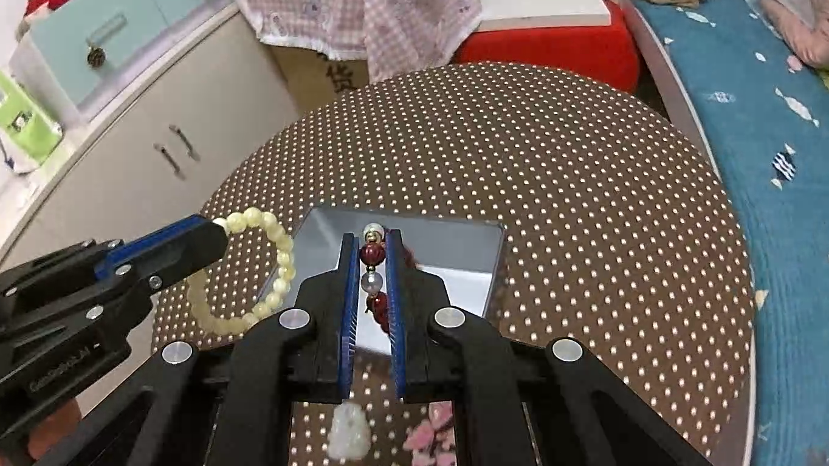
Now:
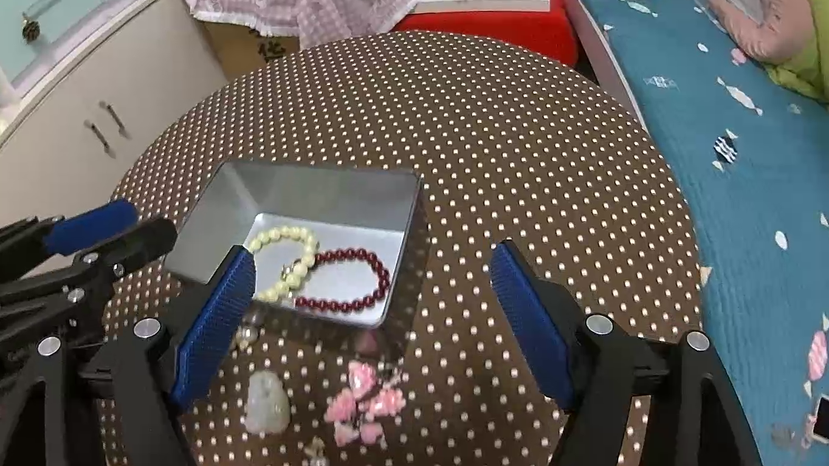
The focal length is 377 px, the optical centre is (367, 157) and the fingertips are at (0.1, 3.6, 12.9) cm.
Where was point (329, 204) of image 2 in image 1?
[414, 247]
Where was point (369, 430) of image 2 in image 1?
[445, 458]
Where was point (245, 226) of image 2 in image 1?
[331, 261]
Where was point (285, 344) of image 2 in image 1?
[369, 378]
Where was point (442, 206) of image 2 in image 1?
[519, 247]
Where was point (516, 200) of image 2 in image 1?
[588, 240]
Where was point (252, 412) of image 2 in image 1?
[335, 440]
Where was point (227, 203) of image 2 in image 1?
[316, 243]
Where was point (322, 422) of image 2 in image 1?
[401, 450]
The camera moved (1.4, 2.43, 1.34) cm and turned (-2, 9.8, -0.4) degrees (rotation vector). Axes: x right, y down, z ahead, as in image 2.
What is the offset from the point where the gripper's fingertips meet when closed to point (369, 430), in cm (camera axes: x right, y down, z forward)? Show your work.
In image 1: (445, 458)
Lens distortion: too large to triangulate
Depth ≈ 16.8 cm
Right of the camera ≈ 0.1 cm
Down from the camera ≈ 15.1 cm
From the fingertips = (right, down, depth) - fingertips = (0.1, 15.1, 16.8) - (0.1, 3.6, 12.9) = (0.0, 11.5, 3.9) cm
Between the fingers? no
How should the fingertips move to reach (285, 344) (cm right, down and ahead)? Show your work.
In image 1: (369, 378)
Lens distortion: too large to triangulate
Depth ≈ 22.1 cm
Right of the camera ≈ -5.4 cm
Down from the camera ≈ 12.3 cm
From the fingertips = (right, down, depth) - fingertips = (-5.4, 12.3, 22.1) - (0.1, 3.6, 12.9) = (-5.5, 8.7, 9.2) cm
Between the fingers? no
